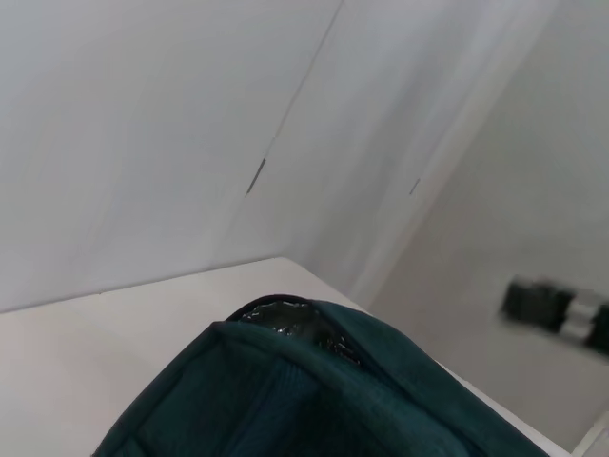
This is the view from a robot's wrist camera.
Point to a white wall, then give the depth in meters. Answer 'not visible' if you can't see it.
(144, 125), 0.43 m
Distance of the surface at (515, 193) from the lens, in meters?
About 1.54 m.
what is distance between the surface at (576, 440) and the pale desk at (104, 324)
Report lengths in meters. Answer 'not visible' if you can't see it.
About 1.43 m.
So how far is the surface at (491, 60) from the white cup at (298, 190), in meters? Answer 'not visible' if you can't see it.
not visible
